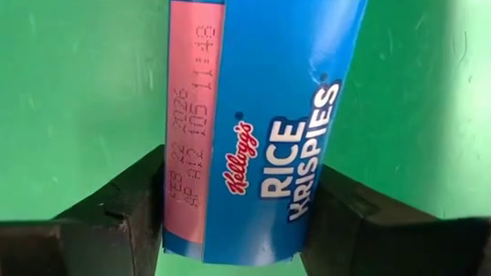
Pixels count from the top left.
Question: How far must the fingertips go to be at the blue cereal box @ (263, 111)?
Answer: Roughly 4.8 cm

